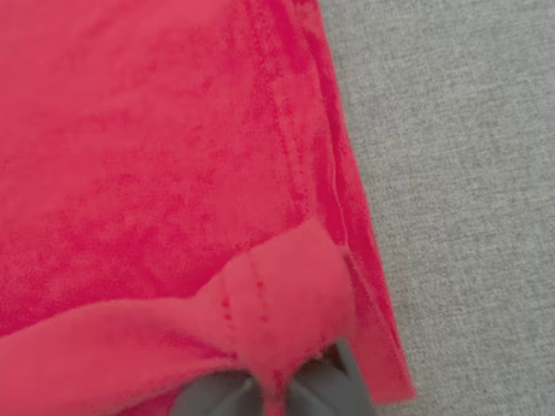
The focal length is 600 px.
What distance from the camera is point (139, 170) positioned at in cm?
19.5

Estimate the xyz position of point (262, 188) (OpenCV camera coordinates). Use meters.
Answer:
(-0.004, -0.006, 0.180)

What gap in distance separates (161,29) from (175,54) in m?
0.014

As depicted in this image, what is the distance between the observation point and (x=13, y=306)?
180mm

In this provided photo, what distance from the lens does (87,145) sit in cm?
20.4

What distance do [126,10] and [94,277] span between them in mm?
108

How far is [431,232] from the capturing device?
0.176 metres

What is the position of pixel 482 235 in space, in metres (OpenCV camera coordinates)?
(0.061, 0.008, 0.173)

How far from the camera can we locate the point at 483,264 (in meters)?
0.170

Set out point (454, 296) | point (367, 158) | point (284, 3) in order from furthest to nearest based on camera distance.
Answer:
point (284, 3), point (367, 158), point (454, 296)

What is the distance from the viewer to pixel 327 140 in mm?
185

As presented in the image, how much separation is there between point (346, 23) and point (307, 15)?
0.014 m

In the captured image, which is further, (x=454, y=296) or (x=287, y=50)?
(x=287, y=50)

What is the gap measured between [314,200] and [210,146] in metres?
0.041

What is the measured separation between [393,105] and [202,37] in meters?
0.073

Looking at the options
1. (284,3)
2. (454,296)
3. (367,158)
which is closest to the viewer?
(454,296)

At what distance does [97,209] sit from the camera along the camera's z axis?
0.631 feet

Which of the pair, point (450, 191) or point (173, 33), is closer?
point (450, 191)

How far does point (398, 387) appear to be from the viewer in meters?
0.157

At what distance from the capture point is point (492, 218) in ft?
0.574

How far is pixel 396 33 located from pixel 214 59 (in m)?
0.064

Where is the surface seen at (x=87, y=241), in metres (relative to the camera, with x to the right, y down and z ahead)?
(-0.060, 0.011, 0.187)

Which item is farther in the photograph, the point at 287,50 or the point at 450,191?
the point at 287,50
